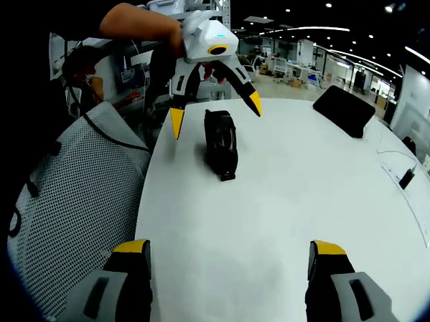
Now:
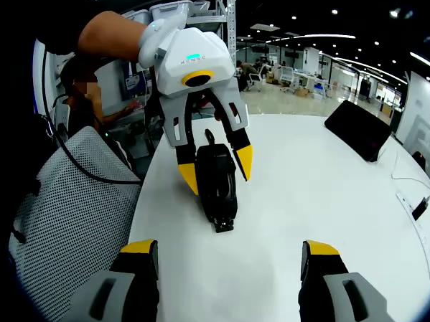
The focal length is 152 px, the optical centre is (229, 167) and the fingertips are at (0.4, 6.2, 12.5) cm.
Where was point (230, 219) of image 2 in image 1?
[232, 169]
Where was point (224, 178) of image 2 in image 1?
[227, 131]
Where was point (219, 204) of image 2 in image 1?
[224, 155]
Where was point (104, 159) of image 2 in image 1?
[120, 129]
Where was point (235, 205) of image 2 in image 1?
[236, 158]
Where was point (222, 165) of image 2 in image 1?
[225, 122]
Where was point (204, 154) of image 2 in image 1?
[212, 115]
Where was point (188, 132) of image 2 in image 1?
[190, 94]
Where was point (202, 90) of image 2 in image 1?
[213, 61]
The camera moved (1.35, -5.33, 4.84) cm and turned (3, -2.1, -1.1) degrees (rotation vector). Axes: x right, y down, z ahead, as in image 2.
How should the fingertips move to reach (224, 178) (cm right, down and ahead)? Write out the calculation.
In image 1: (227, 131)
Lens distortion: small
With the camera's turn undone = (227, 131) rotated by (-3, 2.1, 1.1) degrees = (233, 139)
Disparity in y = 139 - 178 = -39 px
Pixels from centre = 139 - 167 = -28 px
Depth = (focal length · move down - pixels from centre · move ahead) / disparity = (152 · (-5.33) - (-28) · 4.84) / (-39) = (-810.16 - (-135.52)) / (-39) = -674.64 / (-39) = 17.3 cm
Right of the camera = (x - centre x) · depth / focal length = (224 - 229) · 17.3 / 152 = -0.6 cm
Down from the camera = (y - centre y) · depth / focal length = (178 - 167) · 17.3 / 152 = 1.3 cm
Offset = (right, down, depth) - fingertips = (-0.6, 1.3, 17.3) - (0.4, 6.2, 12.5) = (-1.0, -4.9, 4.8) cm
Would closing now pinch that exact spot? no
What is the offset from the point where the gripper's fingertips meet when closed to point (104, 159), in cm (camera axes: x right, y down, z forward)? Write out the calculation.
In image 1: (120, 129)
Lens distortion: too large to triangulate
Depth by eye ≈ 20.1 cm
Right of the camera ≈ -21.9 cm
Down from the camera ≈ -1.4 cm
Offset = (right, down, depth) - fingertips = (-21.9, -1.4, 20.1) - (0.4, 6.2, 12.5) = (-22.3, -7.6, 7.6) cm
Would closing now pinch that exact spot? no
